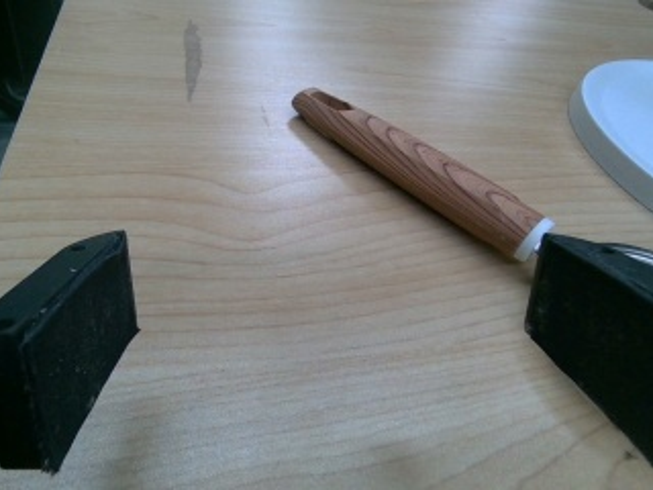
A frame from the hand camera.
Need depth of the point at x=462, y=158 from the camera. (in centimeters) approx. 21.8 cm
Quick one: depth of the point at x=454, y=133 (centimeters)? approx. 23.2 cm
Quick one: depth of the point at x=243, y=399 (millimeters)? approx. 117 mm
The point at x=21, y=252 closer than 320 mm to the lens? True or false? true
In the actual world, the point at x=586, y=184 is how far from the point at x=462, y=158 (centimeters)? approx. 6.1 cm
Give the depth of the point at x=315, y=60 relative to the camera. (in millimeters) approx. 257 mm
